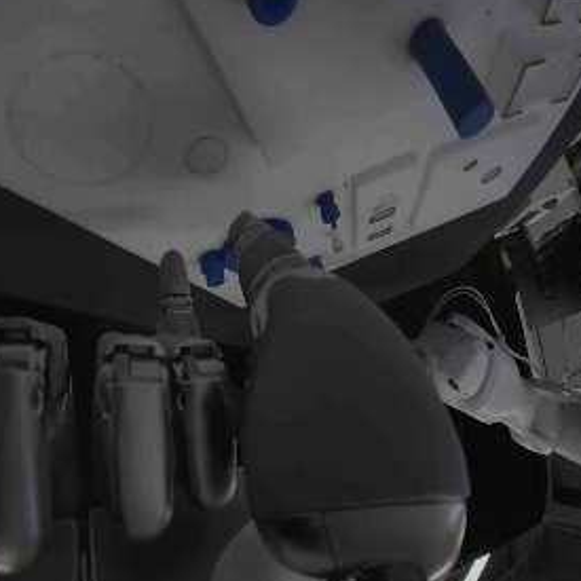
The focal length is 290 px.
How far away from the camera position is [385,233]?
0.946ft

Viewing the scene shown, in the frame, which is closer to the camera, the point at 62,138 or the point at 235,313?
the point at 62,138

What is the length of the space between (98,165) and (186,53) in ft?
0.207

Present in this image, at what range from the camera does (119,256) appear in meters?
0.185

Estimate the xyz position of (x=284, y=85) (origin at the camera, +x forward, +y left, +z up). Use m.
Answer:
(0.104, 0.000, 0.066)

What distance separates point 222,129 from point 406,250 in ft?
1.090

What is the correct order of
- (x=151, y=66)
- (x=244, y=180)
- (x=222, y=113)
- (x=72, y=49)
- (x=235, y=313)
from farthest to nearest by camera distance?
(x=235, y=313), (x=244, y=180), (x=222, y=113), (x=151, y=66), (x=72, y=49)

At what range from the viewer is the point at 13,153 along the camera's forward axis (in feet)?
0.262

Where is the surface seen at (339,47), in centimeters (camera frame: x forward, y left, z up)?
(9.5, -2.1, 7.3)

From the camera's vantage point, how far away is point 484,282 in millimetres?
1225

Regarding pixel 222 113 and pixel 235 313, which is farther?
pixel 235 313

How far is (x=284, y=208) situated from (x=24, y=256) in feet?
0.626

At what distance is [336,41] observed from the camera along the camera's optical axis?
92mm

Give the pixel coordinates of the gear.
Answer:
[284, 229]

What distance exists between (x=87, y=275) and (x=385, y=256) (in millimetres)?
357

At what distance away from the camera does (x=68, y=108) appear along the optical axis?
0.267ft

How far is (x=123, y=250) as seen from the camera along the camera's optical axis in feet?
0.591

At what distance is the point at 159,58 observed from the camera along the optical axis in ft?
0.279
